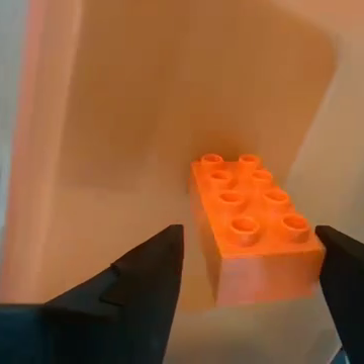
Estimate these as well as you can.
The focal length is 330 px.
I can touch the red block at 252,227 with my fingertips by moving 2 millimeters left, 11 millimeters up and 11 millimeters back.
